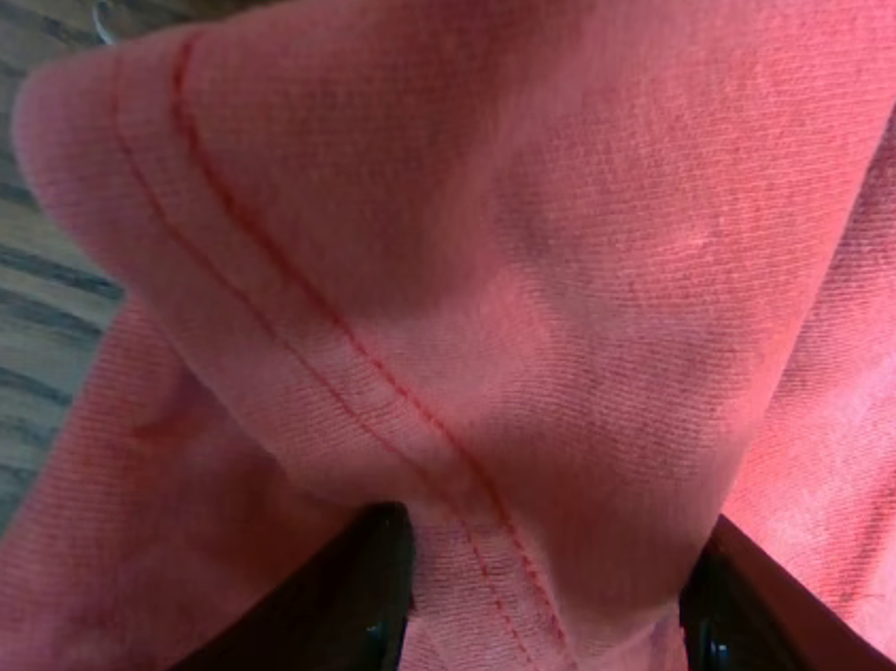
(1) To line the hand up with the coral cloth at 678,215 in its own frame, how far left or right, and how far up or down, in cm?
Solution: 1.6cm right, 4.4cm up.
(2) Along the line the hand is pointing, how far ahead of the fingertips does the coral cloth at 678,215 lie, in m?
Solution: 0.008m.
